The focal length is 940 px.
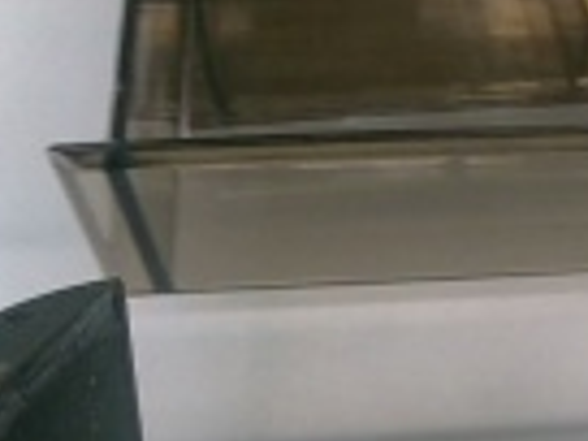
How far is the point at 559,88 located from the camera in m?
0.18

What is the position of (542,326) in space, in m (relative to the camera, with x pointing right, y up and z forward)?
(0.044, -0.019, 0.160)

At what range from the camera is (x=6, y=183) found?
194 mm

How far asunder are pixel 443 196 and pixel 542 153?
0.044 ft

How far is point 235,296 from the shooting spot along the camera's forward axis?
17.0 cm

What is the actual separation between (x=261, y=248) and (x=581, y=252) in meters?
0.04

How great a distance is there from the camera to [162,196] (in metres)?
0.11

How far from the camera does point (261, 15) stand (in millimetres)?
175

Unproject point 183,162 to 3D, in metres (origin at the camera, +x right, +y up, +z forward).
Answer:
(-0.011, 0.006, 0.107)

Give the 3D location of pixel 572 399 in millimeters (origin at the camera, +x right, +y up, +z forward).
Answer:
(46, -30, 150)

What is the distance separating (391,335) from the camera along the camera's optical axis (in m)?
0.16

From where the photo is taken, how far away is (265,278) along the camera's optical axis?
0.422 feet

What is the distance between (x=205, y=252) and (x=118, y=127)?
0.02 meters

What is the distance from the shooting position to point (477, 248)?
0.12 m

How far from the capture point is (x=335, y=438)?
15.0 cm
